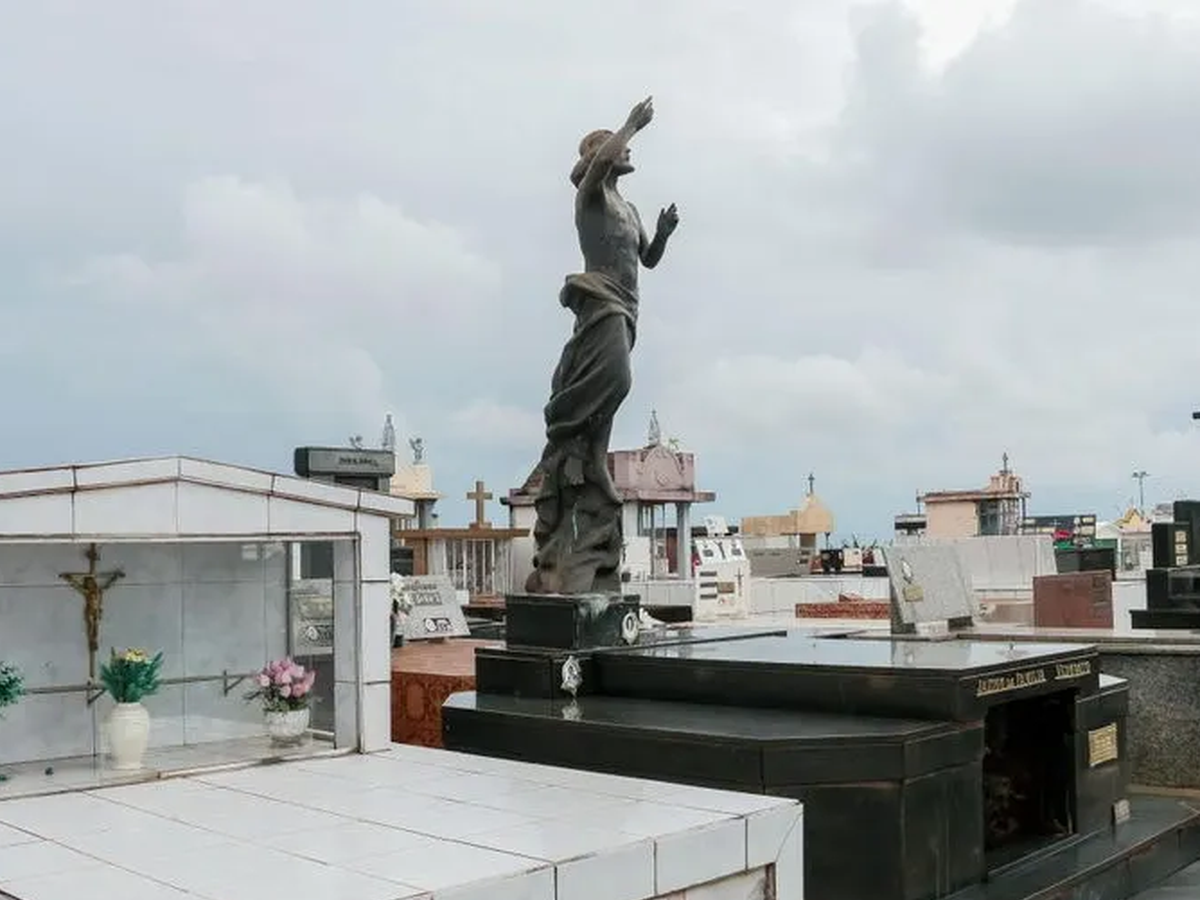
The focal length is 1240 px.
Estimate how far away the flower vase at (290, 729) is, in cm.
678.9
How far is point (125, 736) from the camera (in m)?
6.277
